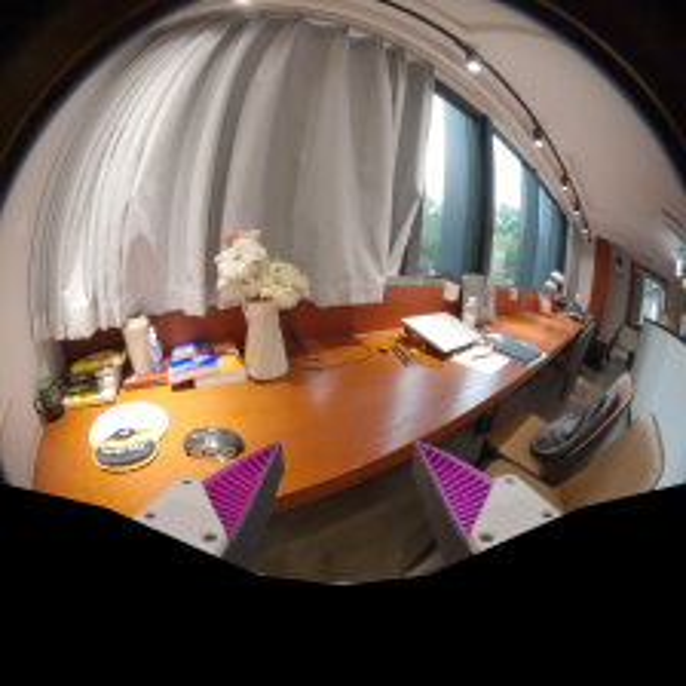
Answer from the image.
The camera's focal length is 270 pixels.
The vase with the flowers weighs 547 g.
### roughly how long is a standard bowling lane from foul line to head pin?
About 18.3 m (60 ft)

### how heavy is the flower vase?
The vase weighs 547 g.

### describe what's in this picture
A two-fingered gripper faces a long wooden counter with a vase of flowers, books and a laptop on it, with curtains and windows behind and chairs to the right.

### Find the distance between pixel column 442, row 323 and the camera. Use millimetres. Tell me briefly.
Close to 1105 mm.

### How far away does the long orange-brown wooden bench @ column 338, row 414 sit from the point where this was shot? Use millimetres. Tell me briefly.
The long orange-brown wooden bench @ column 338, row 414 sits about 594 mm away.

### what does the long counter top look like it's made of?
Wood, or a wood-look finish

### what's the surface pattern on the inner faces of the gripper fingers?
They have a row of parallel ridges or stripes.

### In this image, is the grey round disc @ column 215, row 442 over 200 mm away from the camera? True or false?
True.

